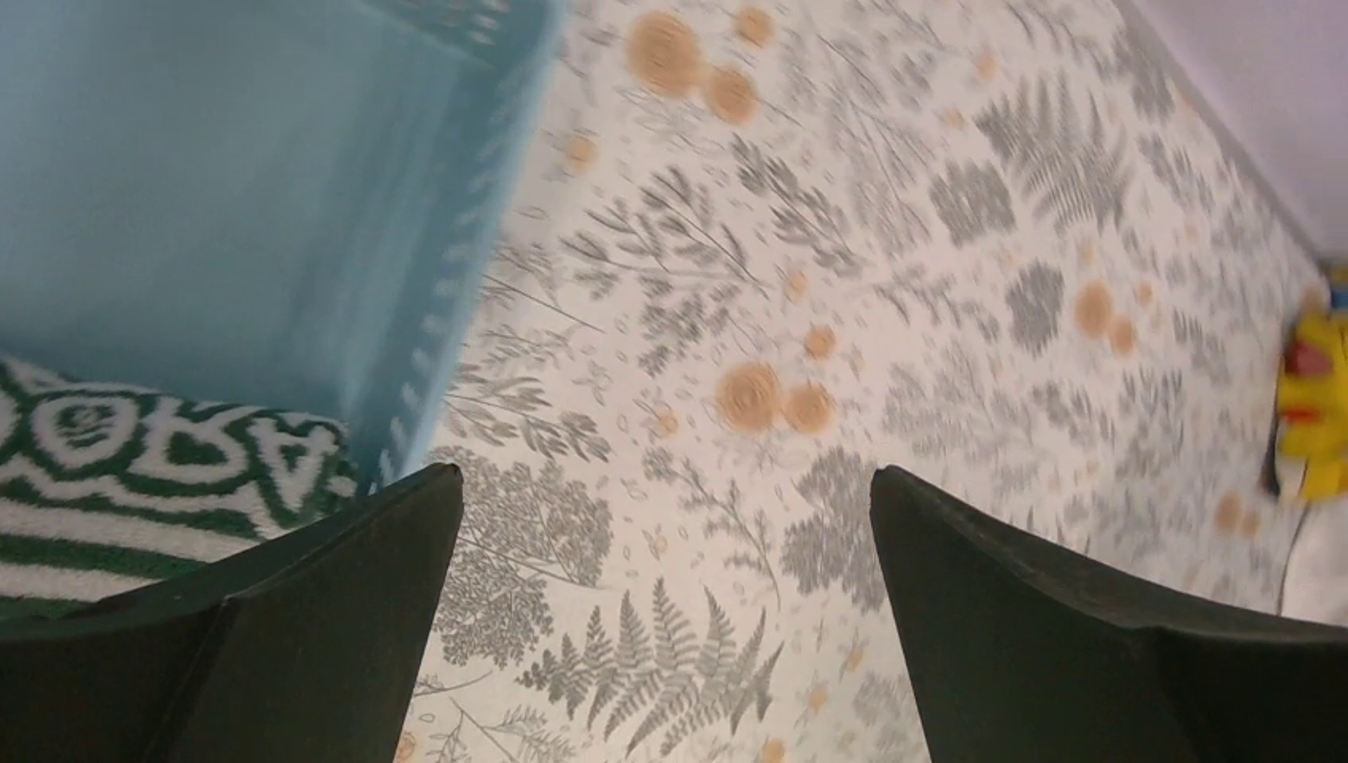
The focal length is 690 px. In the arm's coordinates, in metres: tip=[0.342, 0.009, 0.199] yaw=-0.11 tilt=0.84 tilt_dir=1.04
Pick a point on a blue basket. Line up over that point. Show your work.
Blue basket: pixel (259, 147)
Spot straight below the gripper: (502, 382)
Gap right in the image: about -0.094 m
Gap up in the image: about 0.099 m
Image right, in the arm's axes = (cos(yaw), sin(yaw)) = (cos(-0.11), sin(-0.11)) = (0.994, -0.110)
Image up, in the arm's axes = (-sin(yaw), cos(yaw)) = (0.110, 0.994)
Move = gap right * image right + gap up * image up = -0.094 * (0.994, -0.110) + 0.099 * (0.110, 0.994) = (-0.083, 0.109) m
Goal = tip + move = (0.342, 0.009) + (-0.083, 0.109) = (0.259, 0.118) m
Length of the move = sqrt((-0.083)^2 + 0.109^2) = 0.137 m
Already lined up (within 0.02 m)? 0.137 >= 0.02, so no
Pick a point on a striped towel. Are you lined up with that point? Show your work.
Striped towel: pixel (151, 480)
Spot straight below the gripper: (502, 382)
Gap right in the image: about -0.123 m
Gap up in the image: about -0.019 m
Image right, in the arm's axes = (cos(yaw), sin(yaw)) = (cos(-0.11), sin(-0.11)) = (0.994, -0.110)
Image up, in the arm's axes = (-sin(yaw), cos(yaw)) = (0.110, 0.994)
Move = gap right * image right + gap up * image up = -0.123 * (0.994, -0.110) + (-0.019) * (0.110, 0.994) = (-0.124, -0.005) m
Goal = tip + move = (0.342, 0.009) + (-0.124, -0.005) = (0.218, 0.004) m
Length of the move = sqrt((-0.124)^2 + (-0.005)^2) = 0.124 m
Lined up (within 0.02 m)? 0.124 >= 0.02, so no
